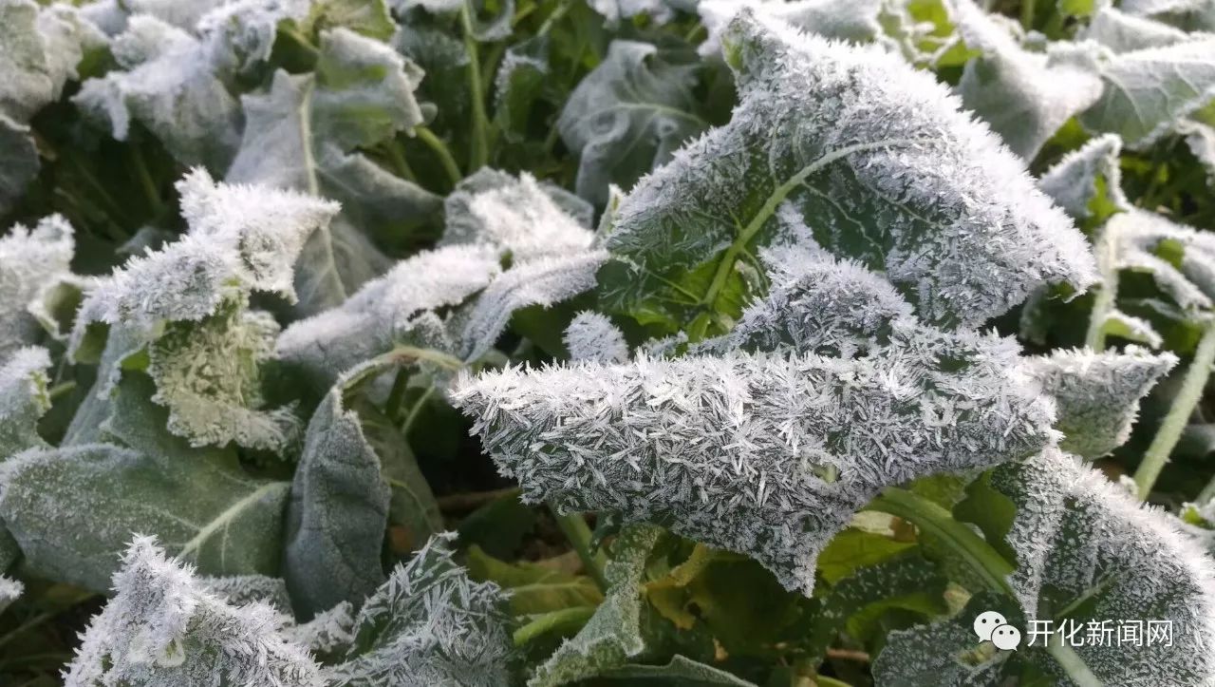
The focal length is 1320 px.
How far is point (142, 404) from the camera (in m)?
0.38
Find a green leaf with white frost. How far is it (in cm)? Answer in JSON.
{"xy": [840, 187], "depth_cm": 32.5}
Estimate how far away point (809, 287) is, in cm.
31.2
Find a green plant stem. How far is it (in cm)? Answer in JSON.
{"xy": [948, 535], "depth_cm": 33.0}
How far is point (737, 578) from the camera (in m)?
0.36
